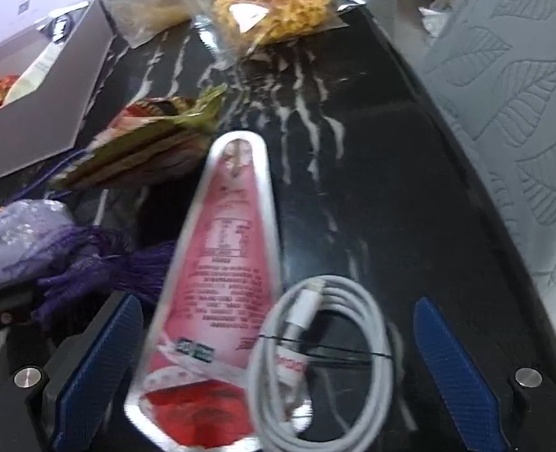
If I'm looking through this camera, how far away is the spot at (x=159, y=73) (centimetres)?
Close to 31.8 cm.

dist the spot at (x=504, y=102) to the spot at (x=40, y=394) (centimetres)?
My estimate is 48.8 cm.

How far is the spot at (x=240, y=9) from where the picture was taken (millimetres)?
It's 261 mm away.

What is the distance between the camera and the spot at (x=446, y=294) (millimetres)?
It's about 153 mm away.

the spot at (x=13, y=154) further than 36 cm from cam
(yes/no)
No

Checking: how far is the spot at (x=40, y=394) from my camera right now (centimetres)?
It's 6.9 cm away.

